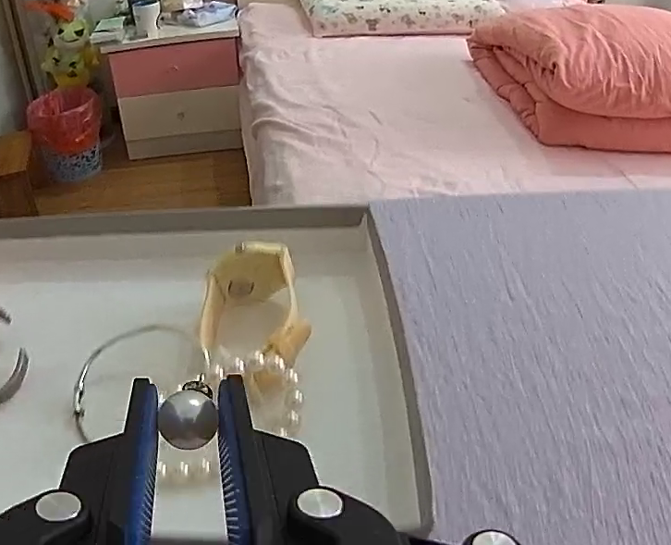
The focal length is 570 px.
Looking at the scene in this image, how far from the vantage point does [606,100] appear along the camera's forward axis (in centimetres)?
105.9

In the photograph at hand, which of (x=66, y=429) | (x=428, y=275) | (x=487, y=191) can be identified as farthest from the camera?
(x=487, y=191)

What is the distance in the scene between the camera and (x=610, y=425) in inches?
10.34

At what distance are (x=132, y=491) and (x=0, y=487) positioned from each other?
19.7 centimetres

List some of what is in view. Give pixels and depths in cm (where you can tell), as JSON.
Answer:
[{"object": "grey pearl pendant", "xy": [188, 420], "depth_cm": 11.7}, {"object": "thin bangle", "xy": [116, 365]}, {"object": "grey tray", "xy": [403, 392], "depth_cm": 25.1}, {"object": "purple tablecloth", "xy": [652, 439], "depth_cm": 25.5}, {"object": "yellow watch", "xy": [246, 291], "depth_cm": 31.3}]

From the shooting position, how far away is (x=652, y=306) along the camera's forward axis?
332 millimetres

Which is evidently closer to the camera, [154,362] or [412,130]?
[154,362]

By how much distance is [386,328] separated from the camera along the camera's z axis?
0.289 m

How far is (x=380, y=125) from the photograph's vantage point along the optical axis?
3.932ft

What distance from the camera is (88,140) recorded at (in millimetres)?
1756

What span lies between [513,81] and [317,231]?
1.172 meters

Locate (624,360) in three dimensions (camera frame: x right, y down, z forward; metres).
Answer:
(0.170, 0.050, 0.297)

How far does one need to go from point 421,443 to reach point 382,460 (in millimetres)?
35

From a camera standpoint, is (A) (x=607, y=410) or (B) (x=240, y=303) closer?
(A) (x=607, y=410)

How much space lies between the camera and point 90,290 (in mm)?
322

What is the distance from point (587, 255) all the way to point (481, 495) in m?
0.204

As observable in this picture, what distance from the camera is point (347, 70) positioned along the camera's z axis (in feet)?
4.740

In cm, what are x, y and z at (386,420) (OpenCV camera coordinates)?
(2.6, 6.8, 25.9)
